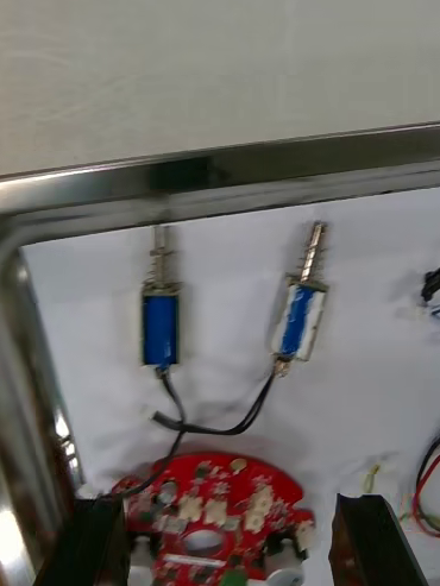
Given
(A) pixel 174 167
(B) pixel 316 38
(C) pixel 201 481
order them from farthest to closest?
1. (C) pixel 201 481
2. (B) pixel 316 38
3. (A) pixel 174 167

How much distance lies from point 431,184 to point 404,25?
2.28 inches

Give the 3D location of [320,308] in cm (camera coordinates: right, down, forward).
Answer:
(3.9, 0.6, 18.2)

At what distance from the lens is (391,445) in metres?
0.210

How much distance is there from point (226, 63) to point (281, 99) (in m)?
0.023

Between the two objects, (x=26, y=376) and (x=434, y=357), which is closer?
(x=26, y=376)

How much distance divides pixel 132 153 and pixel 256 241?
0.055m

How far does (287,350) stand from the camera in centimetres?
18.3

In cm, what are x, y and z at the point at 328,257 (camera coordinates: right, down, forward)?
(4.3, -1.4, 18.2)

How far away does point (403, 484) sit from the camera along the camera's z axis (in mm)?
218

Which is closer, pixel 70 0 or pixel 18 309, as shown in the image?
pixel 70 0

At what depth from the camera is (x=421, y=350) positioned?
198 millimetres

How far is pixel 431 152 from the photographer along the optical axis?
14.6cm

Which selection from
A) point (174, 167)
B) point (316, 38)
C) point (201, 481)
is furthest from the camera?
point (201, 481)

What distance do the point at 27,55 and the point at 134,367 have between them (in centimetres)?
11.7

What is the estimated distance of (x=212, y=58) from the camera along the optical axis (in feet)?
0.526

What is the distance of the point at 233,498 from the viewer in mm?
194

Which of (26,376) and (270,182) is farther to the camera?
(26,376)

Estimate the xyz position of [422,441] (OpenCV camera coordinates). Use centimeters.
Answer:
(9.3, 6.9, 21.2)

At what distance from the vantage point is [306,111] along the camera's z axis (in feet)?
0.551

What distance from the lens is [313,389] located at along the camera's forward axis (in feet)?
0.650

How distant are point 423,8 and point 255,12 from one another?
0.201ft

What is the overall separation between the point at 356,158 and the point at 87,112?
92 mm
